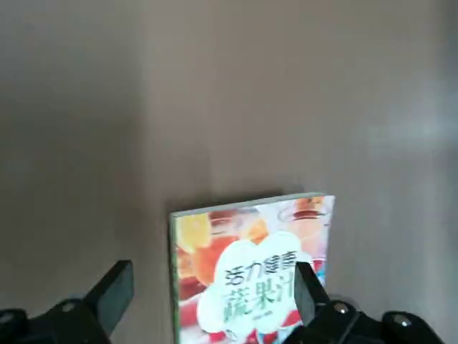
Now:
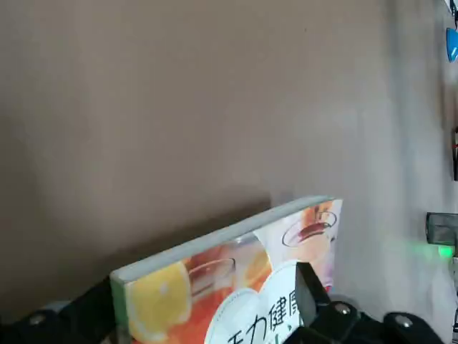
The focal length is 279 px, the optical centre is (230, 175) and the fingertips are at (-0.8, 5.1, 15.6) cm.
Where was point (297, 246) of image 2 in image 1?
[291, 222]
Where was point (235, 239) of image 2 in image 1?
[242, 208]
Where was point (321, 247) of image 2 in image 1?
[314, 228]
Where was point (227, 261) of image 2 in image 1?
[236, 220]
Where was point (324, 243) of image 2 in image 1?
[317, 226]
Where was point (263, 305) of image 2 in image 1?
[260, 255]
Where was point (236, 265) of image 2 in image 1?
[242, 224]
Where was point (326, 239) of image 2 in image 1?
[319, 223]
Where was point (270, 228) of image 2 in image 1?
[269, 206]
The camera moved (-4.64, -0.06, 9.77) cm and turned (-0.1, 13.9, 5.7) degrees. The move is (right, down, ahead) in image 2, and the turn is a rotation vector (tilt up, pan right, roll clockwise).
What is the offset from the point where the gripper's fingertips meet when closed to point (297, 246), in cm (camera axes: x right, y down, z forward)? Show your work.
In image 1: (291, 222)
Lens distortion: small
Without the rotation = (291, 222) rotated by (0.1, -13.9, -5.7) degrees = (227, 218)
Disparity in x = 227 - 297 = -70 px
Pixels from centre = 227 - 230 = -3 px
Depth = (focal length * move right - pixels from centre * move ahead) / disparity = (279 * (-4.64) - (-3) * 9.77) / (-70) = (-1294.56 - (-29.31)) / (-70) = -1265.25 / (-70) = 18.1 cm
Right of the camera = (x - centre x) * depth / focal length = (297 - 230) * 18.1 / 279 = 4.3 cm
Down from the camera = (y - centre y) * depth / focal length = (246 - 175) * 18.1 / 279 = 4.6 cm
Offset = (right, down, depth) - fingertips = (4.3, 4.6, 18.1) - (-0.8, 5.1, 15.6) = (5.1, -0.5, 2.5) cm
Is that point where the fingertips would close? no
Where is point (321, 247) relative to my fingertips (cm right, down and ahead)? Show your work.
In image 1: (314, 228)
Lens distortion: small
Without the rotation = (314, 228) rotated by (0.1, -13.9, -5.7) degrees = (249, 220)
Disparity in x = 249 - 321 = -72 px
Pixels from centre = 249 - 230 = 19 px
Depth = (focal length * move right - pixels from centre * move ahead) / disparity = (279 * (-4.64) - 19 * 9.77) / (-72) = (-1294.56 - 185.63) / (-72) = -1480.19 / (-72) = 20.6 cm
Right of the camera = (x - centre x) * depth / focal length = (321 - 230) * 20.6 / 279 = 6.7 cm
Down from the camera = (y - centre y) * depth / focal length = (247 - 175) * 20.6 / 279 = 5.3 cm
Offset = (right, down, depth) - fingertips = (6.7, 5.3, 20.6) - (-0.8, 5.1, 15.6) = (7.5, 0.2, 5.0) cm
Is that point where the fingertips would close? no
